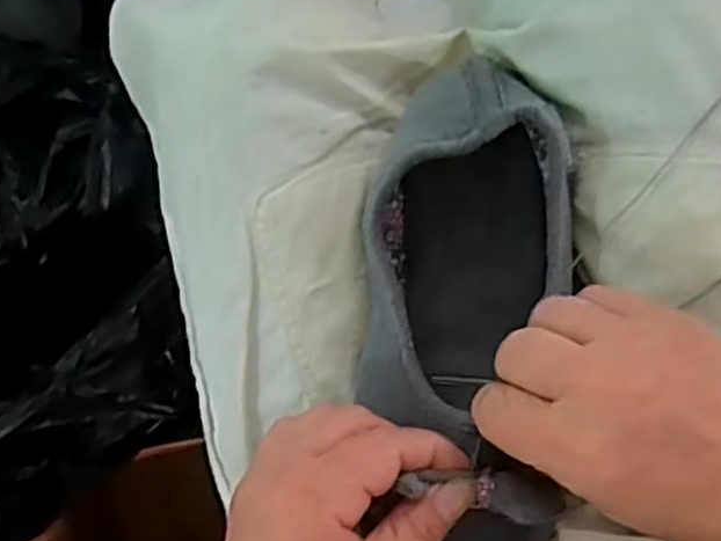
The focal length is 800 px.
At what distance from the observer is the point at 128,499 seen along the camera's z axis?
758mm

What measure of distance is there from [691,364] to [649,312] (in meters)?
0.03

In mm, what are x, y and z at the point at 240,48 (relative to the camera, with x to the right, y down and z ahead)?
(-50, -96, 374)

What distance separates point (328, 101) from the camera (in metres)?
0.38

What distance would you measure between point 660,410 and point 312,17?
0.25 m

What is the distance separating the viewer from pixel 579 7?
1.108 ft

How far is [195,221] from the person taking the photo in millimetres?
395

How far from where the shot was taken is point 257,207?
371mm

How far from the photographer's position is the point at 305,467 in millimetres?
290

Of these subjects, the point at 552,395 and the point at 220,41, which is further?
the point at 220,41

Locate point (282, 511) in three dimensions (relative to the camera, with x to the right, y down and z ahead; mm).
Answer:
(-26, 83, 276)

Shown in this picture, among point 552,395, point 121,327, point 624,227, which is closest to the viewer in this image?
point 552,395

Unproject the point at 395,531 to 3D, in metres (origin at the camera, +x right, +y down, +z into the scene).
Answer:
(0.013, 0.097, 0.292)

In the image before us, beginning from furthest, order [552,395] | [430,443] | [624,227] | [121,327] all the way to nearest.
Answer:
[121,327]
[624,227]
[430,443]
[552,395]

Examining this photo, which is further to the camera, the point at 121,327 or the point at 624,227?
the point at 121,327

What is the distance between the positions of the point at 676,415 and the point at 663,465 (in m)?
0.02

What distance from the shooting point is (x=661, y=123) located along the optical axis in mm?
328

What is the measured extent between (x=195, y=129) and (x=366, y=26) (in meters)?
0.10

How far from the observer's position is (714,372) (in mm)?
262

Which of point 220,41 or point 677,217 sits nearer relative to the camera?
point 677,217

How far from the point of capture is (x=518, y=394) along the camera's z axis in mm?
276

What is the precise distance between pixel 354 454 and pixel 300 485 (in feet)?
0.08

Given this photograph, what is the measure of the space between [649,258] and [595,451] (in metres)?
0.11
